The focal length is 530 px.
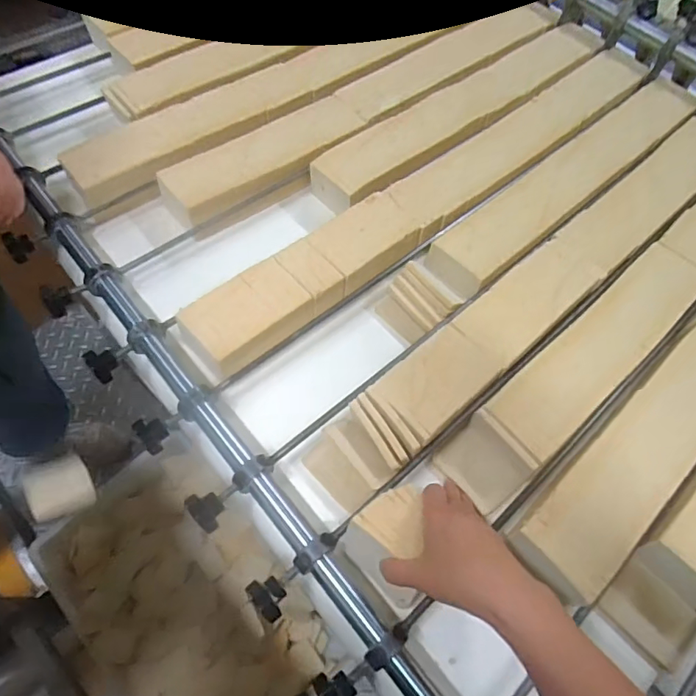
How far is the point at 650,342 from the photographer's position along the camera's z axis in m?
0.573

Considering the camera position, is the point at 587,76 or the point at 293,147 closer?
the point at 293,147

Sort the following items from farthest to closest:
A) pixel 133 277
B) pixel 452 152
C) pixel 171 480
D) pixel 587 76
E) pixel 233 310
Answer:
pixel 171 480 > pixel 587 76 > pixel 452 152 > pixel 133 277 > pixel 233 310

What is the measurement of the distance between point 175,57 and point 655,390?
756 millimetres

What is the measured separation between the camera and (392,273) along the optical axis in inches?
25.09

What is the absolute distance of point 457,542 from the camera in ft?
1.300

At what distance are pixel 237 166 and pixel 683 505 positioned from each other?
60.8 cm

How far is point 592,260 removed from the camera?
0.621 metres

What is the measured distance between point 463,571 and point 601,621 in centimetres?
19.9

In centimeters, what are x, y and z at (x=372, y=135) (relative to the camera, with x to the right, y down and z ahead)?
(3.3, -28.5, 71.2)

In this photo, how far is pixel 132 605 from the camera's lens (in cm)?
110.3

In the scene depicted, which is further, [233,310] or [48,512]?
[48,512]

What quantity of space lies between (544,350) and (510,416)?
0.087 m

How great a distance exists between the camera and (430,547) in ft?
1.323

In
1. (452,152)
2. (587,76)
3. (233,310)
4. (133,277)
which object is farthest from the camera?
(587,76)

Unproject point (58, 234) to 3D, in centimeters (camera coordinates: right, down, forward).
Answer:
(-33.4, -13.1, 61.4)

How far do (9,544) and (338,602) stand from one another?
120.5cm

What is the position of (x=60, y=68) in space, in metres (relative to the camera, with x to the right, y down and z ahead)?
(-0.439, -0.426, 0.811)

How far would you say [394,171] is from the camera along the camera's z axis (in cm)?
67.3

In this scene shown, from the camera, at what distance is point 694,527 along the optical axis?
0.472 meters

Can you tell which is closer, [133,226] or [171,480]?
[133,226]

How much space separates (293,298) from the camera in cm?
56.7

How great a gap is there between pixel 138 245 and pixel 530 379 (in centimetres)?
49.3
